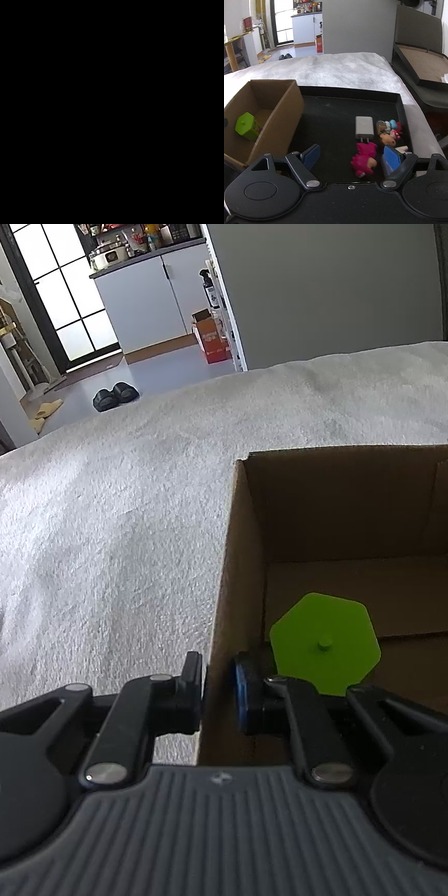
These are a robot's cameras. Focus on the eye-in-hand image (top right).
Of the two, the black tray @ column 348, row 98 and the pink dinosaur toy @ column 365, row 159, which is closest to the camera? The pink dinosaur toy is the nearer one.
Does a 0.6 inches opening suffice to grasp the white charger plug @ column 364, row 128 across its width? no
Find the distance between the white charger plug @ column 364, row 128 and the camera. It's 9.8 inches away.
